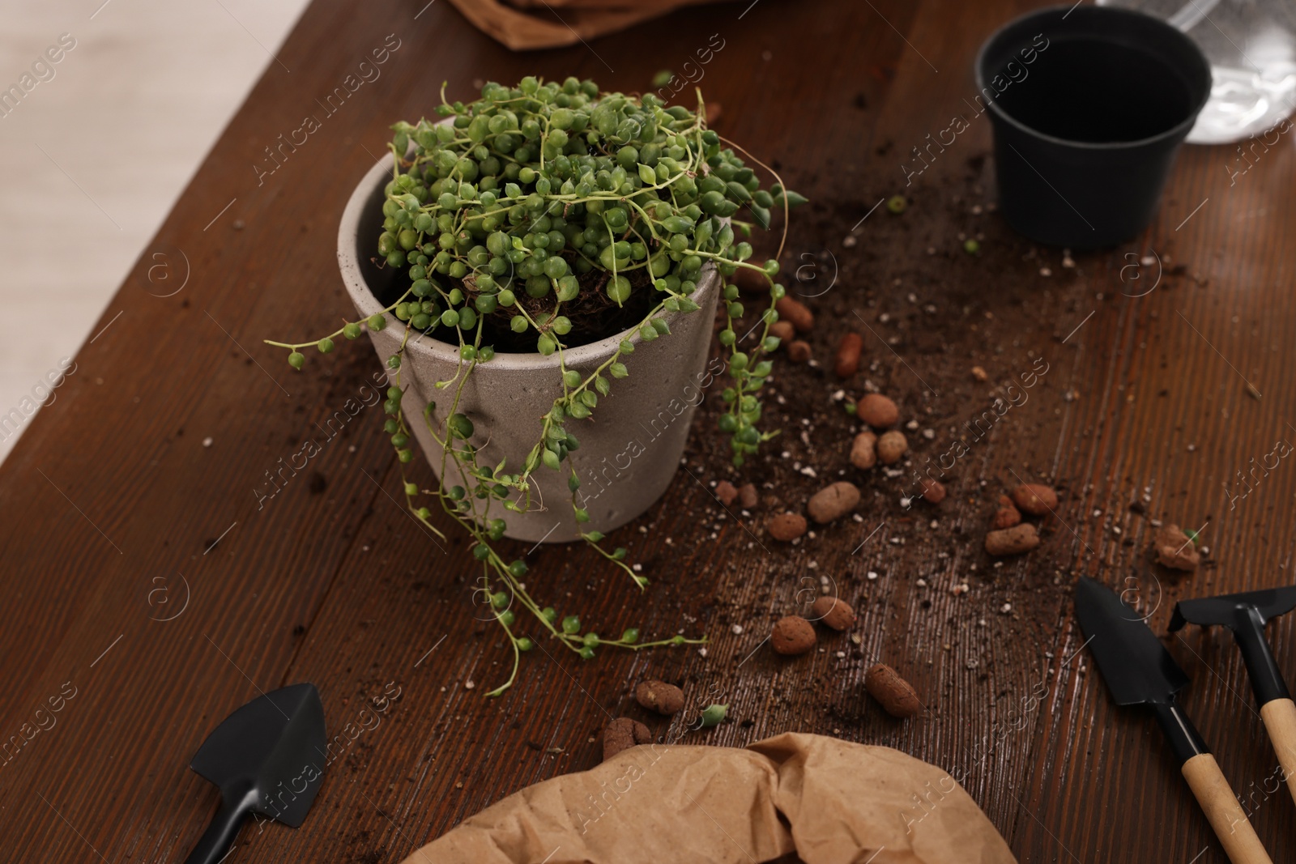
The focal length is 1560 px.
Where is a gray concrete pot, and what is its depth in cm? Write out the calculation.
Pixel: (531, 390)
Endpoints: (343, 278), (677, 466)
Size in pixels = sqrt((677 - 343)**2 + (466 - 278)**2) = 383 px
True size ~ 13.1 cm
Depth = focal length * true size / size in pixels = 1560 * 13.1 / 383 = 53.4 cm
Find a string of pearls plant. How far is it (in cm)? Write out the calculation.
Pixel: (552, 265)
Endpoints: (490, 695), (604, 93)
Size in pixels = sqrt((604 - 490)**2 + (695 - 93)**2) = 613 px
True size ~ 19.8 cm
Depth = focal length * true size / size in pixels = 1560 * 19.8 / 613 = 50.4 cm
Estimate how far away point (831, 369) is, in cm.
64.8
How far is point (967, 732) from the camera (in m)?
0.546
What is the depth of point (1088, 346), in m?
0.647
